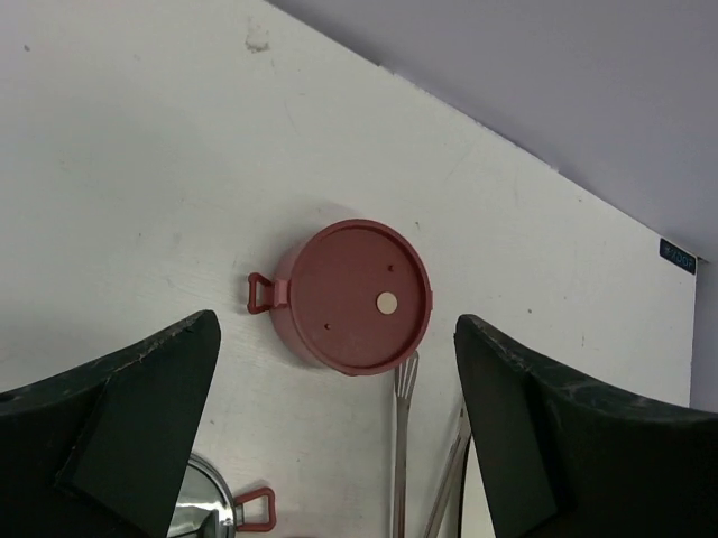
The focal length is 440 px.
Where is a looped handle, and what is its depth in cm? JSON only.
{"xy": [265, 492], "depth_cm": 40.8}
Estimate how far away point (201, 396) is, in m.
0.137
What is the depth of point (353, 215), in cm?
49.2
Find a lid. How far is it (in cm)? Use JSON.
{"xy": [360, 291], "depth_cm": 41.5}
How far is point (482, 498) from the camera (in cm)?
50.8
